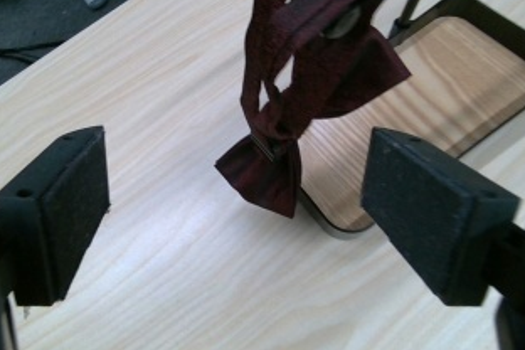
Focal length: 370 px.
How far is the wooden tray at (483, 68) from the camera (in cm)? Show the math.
Real span ≈ 19.5 cm
Opposite edges: (303, 190), (519, 27)
Apparent span = sqrt((519 - 303)^2 + (190 - 27)^2) = 271 px
Depth = focal length * real span / apparent span = 370 * 19.5 / 271 = 26.6 cm
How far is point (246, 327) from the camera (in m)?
0.243
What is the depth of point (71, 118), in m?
0.341
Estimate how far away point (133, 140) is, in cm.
31.8
